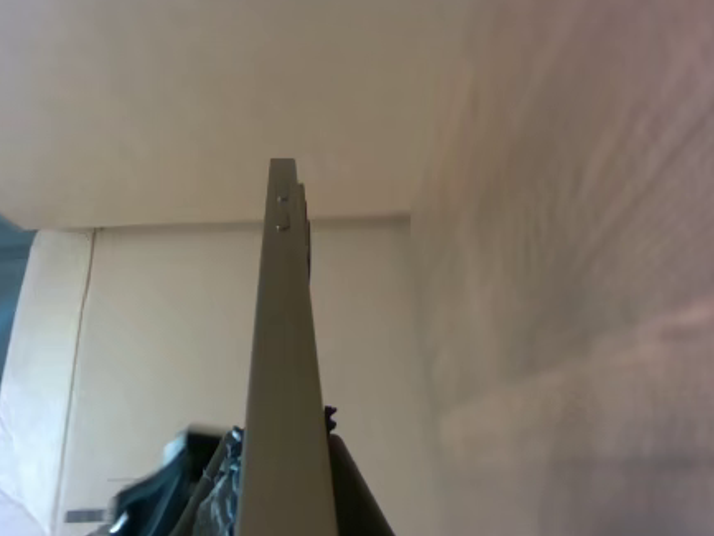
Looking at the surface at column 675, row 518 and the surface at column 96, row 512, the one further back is the surface at column 96, row 512.
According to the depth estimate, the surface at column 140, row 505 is 29.0 cm from the camera.
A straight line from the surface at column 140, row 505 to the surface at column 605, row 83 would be 38.0 cm long.
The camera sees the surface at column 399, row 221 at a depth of 105.4 cm.
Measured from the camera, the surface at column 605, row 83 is 35.4 cm away.
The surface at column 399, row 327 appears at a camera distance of 107.3 cm.
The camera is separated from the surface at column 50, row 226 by 100.5 cm.
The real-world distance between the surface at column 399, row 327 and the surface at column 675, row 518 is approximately 76.1 cm.
